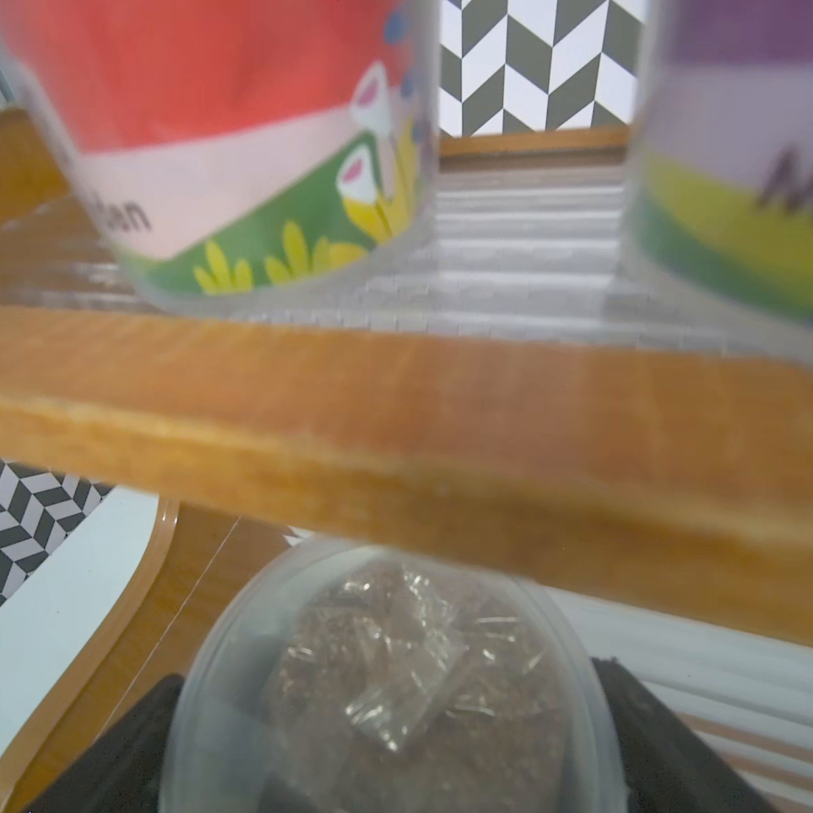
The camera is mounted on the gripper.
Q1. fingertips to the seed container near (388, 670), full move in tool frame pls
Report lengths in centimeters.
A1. 0.1 cm to the right, 1.4 cm up and 0.7 cm back, relative to the hand.

